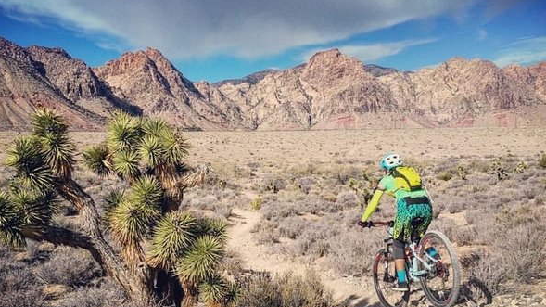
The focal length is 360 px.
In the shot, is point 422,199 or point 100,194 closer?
point 422,199

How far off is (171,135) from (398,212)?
12.0 ft

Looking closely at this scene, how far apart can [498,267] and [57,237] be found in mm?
7212

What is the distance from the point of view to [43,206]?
16.3ft

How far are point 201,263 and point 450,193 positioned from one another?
55.6 ft

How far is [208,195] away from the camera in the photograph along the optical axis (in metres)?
21.0

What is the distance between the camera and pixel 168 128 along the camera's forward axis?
19.0ft

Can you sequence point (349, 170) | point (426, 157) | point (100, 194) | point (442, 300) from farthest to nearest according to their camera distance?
point (426, 157) → point (349, 170) → point (100, 194) → point (442, 300)

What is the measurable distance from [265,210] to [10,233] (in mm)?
12722

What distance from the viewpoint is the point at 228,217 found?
16301 mm

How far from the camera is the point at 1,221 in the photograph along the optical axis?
4.48 metres

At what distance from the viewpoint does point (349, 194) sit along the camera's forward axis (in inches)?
810

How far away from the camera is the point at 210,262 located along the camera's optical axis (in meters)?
4.91

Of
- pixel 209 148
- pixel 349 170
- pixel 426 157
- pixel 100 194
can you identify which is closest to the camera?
pixel 100 194

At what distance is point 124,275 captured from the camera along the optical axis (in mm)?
5199

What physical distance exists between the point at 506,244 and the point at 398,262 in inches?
150

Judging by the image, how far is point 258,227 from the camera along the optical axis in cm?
1404

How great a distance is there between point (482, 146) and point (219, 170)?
4384 centimetres

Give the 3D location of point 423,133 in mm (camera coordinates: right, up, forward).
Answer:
(32804, 4310, 80963)

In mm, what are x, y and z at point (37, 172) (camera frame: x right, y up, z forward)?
(-3281, -276, 4982)

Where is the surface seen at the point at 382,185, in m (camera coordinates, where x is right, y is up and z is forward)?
(1.63, -0.48, 5.48)

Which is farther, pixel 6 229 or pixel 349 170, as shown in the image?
pixel 349 170

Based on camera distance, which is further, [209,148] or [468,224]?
[209,148]
